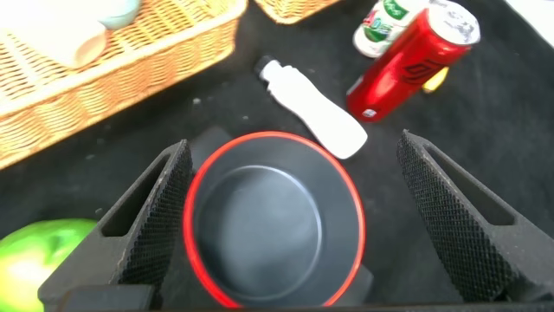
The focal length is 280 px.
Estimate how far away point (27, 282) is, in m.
0.165
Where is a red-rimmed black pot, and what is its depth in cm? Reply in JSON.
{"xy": [273, 228], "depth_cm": 28.1}
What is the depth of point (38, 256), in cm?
17.0
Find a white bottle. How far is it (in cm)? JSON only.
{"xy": [338, 130], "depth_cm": 30.9}
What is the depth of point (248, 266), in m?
0.261
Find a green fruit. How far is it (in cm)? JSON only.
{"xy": [35, 248], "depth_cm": 17.2}
